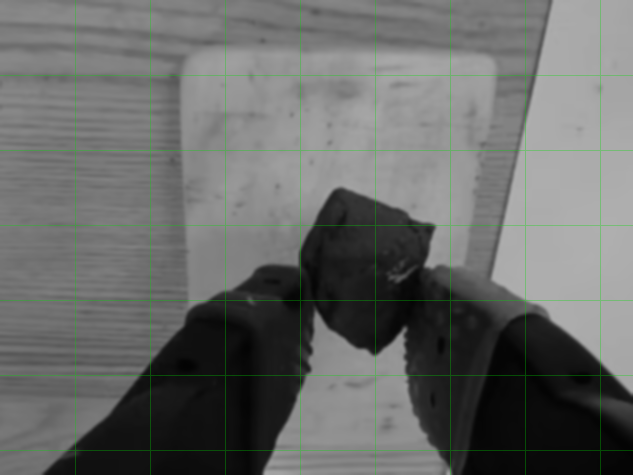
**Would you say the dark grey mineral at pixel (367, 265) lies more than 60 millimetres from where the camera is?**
Yes.

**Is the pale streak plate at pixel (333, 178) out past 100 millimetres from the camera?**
Yes.

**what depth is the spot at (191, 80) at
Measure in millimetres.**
134

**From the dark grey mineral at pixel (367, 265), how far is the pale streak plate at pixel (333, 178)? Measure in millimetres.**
21

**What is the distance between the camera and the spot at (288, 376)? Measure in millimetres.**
131

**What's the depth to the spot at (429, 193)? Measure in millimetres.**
146

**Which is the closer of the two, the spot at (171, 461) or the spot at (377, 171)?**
spot at (171, 461)

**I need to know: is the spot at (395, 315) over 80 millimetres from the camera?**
Yes.

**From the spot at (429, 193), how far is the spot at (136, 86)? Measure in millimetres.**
64

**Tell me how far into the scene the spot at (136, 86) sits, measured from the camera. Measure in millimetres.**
144

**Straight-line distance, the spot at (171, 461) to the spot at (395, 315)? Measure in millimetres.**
67

